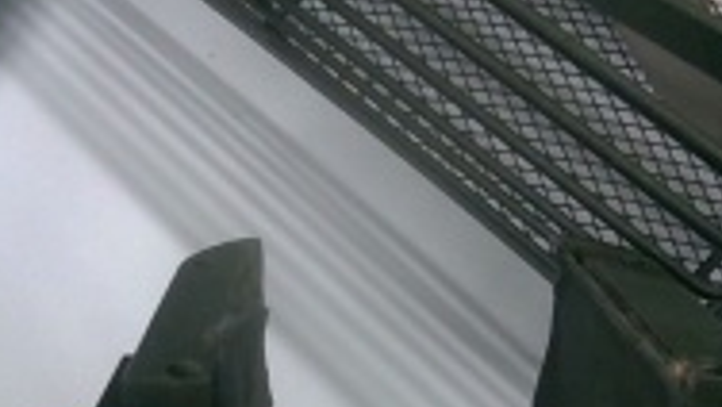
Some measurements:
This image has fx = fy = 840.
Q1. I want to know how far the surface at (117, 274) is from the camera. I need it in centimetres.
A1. roughly 20.9 centimetres

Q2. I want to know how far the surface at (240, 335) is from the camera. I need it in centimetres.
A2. roughly 8.6 centimetres

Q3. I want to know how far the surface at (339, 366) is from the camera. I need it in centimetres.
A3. roughly 19.3 centimetres

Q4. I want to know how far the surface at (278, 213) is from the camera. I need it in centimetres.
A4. roughly 20.8 centimetres

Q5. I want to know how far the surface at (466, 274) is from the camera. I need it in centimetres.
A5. roughly 19.6 centimetres

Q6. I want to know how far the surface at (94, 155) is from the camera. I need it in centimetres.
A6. roughly 22.1 centimetres

